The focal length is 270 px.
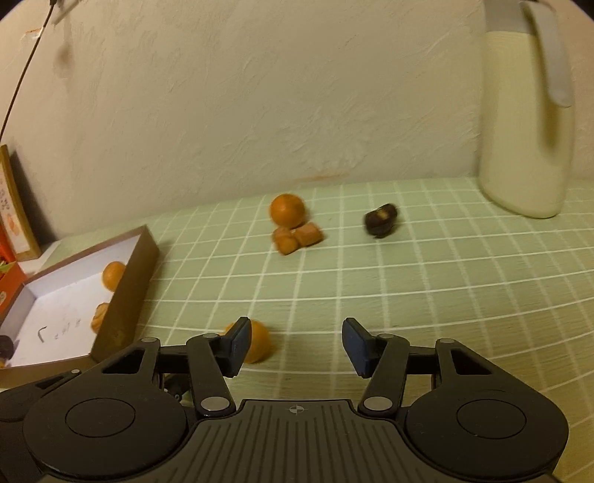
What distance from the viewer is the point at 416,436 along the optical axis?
45 mm

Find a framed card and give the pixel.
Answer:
(19, 208)

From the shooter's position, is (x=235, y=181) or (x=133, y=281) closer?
(x=133, y=281)

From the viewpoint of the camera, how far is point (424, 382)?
14.3 centimetres

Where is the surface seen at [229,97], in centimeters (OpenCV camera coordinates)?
(-9.6, -22.9, 34.6)

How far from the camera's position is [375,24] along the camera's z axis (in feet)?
0.828

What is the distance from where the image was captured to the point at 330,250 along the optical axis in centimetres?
28.0

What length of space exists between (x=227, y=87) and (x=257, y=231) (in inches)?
8.53

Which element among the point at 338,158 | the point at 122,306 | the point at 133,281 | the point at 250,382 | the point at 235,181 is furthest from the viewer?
the point at 235,181

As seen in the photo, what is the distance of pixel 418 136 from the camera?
1.122 feet

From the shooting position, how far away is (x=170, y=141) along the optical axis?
0.398 meters

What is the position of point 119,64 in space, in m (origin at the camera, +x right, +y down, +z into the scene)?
(-0.294, -0.320, 0.307)

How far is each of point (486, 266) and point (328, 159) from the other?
10.49 inches

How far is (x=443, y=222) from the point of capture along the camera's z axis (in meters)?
0.275

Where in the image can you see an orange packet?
(9, 282)

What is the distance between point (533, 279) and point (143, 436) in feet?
0.936

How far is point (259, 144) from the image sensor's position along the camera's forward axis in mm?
388

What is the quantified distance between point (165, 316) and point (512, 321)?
1.025ft
